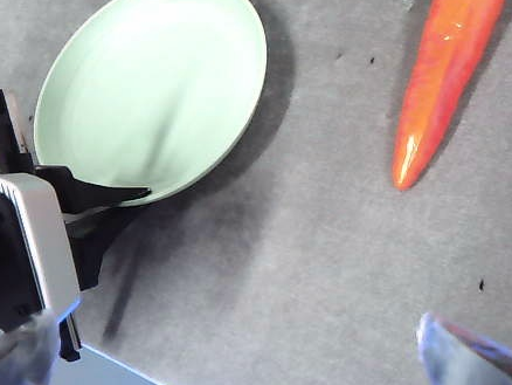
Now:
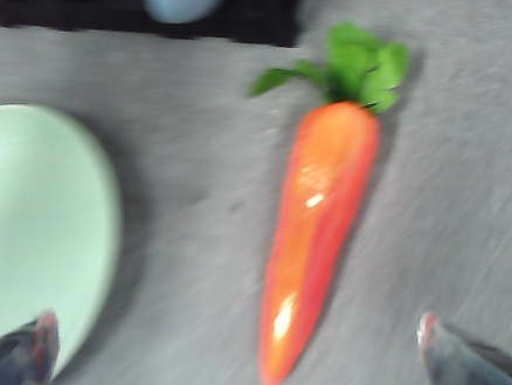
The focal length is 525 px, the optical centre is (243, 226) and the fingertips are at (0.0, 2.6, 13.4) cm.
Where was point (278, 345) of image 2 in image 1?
[411, 154]
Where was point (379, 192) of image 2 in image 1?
[502, 44]
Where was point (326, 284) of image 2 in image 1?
[452, 114]
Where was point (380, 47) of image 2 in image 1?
out of view
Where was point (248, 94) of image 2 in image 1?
out of view
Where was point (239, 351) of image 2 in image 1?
[371, 169]
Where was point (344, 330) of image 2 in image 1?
[465, 150]
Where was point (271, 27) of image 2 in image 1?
out of view
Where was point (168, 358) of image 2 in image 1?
[312, 175]
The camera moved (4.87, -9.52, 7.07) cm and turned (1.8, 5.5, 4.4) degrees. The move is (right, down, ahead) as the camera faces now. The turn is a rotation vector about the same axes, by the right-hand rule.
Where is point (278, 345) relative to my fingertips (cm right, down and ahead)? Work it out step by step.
In image 1: (411, 154)
Lens distortion: small
Without the rotation = (411, 154) rotated by (-1.8, -5.5, -4.4) degrees = (351, 162)
Disparity in y = 162 - 345 = -183 px
Pixels from centre = 162 - 226 = -64 px
Depth = (focal length * move down - pixels from centre * move ahead) / disparity = (525 * (-9.52) - (-64) * 7.07) / (-183) = (-4998 - (-452.48)) / (-183) = -4545.52 / (-183) = 24.8 cm
Right of the camera = (x - centre x) * depth / focal length = (278 - 243) * 24.8 / 525 = 1.7 cm
Down from the camera = (y - centre y) * depth / focal length = (345 - 226) * 24.8 / 525 = 5.6 cm
Offset = (right, down, depth) - fingertips = (1.7, 5.6, 24.8) - (0.0, 2.6, 13.4) = (1.7, 3.0, 11.4) cm
If I closed now, would that point be between the fingertips? no
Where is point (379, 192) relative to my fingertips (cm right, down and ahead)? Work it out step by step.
In image 1: (502, 44)
Lens distortion: small
Without the rotation = (502, 44) rotated by (-1.8, -5.5, -4.4) degrees = (427, 53)
Disparity in y = 53 - 192 = -139 px
Pixels from centre = 53 - 226 = -173 px
Depth = (focal length * move down - pixels from centre * move ahead) / disparity = (525 * (-9.52) - (-173) * 7.07) / (-139) = (-4998 - (-1223.11)) / (-139) = -3774.89 / (-139) = 27.2 cm
Right of the camera = (x - centre x) * depth / focal length = (379 - 243) * 27.2 / 525 = 7.0 cm
Down from the camera = (y - centre y) * depth / focal length = (192 - 226) * 27.2 / 525 = -1.8 cm
Offset = (right, down, depth) - fingertips = (7.0, -1.8, 27.2) - (0.0, 2.6, 13.4) = (7.0, -4.4, 13.8) cm
If I closed now, would that point be between the fingertips? no
